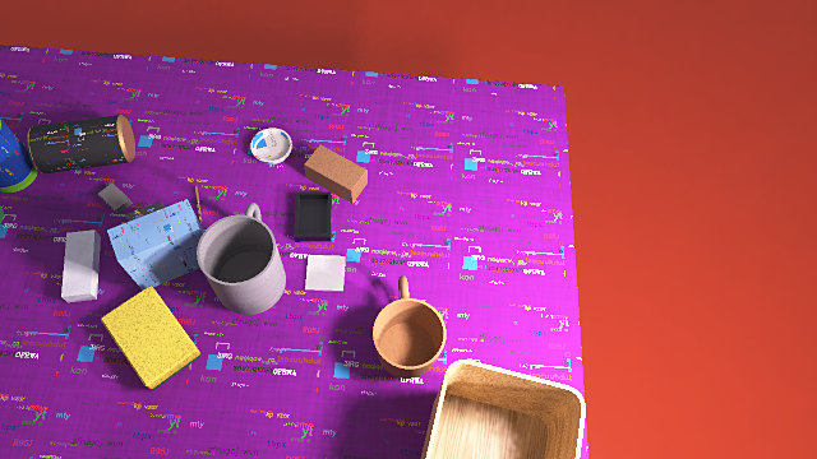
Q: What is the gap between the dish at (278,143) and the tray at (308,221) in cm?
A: 5.9
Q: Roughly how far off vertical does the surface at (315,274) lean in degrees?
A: 90
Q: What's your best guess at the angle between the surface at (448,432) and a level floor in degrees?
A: 0
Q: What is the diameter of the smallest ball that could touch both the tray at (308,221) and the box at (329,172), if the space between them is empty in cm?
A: 0.6
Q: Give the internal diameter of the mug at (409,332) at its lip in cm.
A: 8.0
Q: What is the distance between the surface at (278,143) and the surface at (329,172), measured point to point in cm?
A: 11.1
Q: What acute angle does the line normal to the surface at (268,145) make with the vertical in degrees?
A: 0
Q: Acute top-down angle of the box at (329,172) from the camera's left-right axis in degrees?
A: 31
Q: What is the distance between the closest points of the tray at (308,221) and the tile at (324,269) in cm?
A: 2.1
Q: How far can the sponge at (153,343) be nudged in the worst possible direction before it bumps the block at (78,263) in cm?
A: 3.9
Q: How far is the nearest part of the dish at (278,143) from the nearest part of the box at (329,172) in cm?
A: 3.9
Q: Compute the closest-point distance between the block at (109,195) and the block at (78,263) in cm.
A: 3.7
